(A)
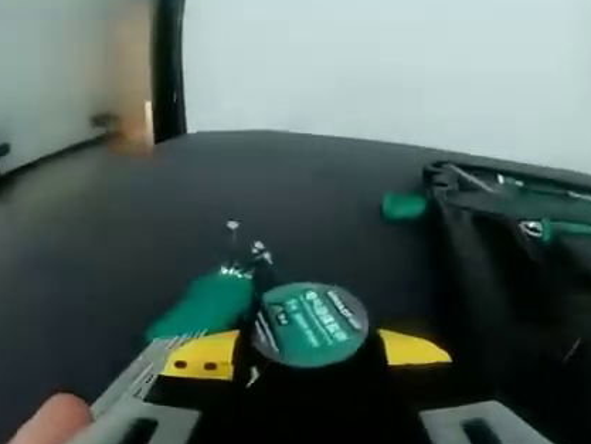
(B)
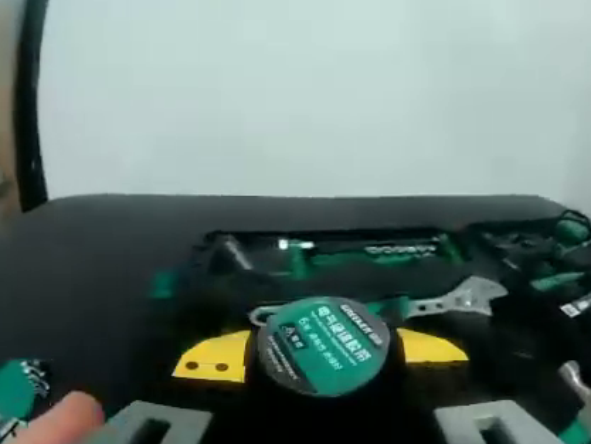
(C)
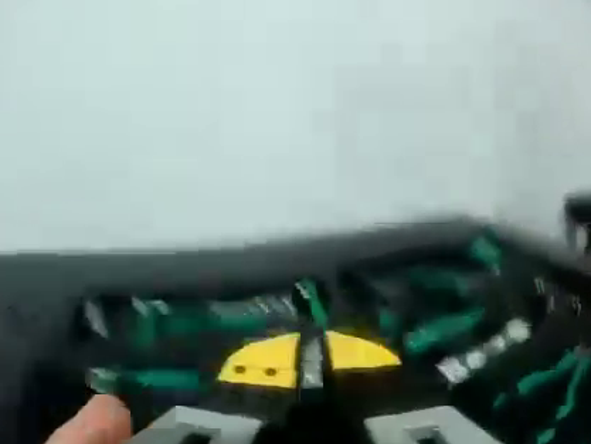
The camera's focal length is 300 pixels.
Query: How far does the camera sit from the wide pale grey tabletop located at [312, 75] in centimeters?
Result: 42 centimetres.
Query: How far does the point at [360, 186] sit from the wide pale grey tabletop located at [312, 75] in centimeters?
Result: 20 centimetres.
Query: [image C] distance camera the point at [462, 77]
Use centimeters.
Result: 43 centimetres.
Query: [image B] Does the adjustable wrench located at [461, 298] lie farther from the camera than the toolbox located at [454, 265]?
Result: No.
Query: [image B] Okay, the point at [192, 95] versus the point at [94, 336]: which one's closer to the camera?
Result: The point at [94, 336].
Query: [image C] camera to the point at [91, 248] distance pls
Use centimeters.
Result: 48 centimetres.
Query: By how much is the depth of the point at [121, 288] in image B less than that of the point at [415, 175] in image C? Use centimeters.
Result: 27 centimetres.
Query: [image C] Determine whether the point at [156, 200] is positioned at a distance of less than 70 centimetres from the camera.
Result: Yes.
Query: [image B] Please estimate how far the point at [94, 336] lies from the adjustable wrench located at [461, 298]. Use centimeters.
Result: 27 centimetres.
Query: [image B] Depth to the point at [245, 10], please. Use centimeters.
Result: 42 centimetres.
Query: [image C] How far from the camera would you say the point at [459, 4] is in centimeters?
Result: 38 centimetres.
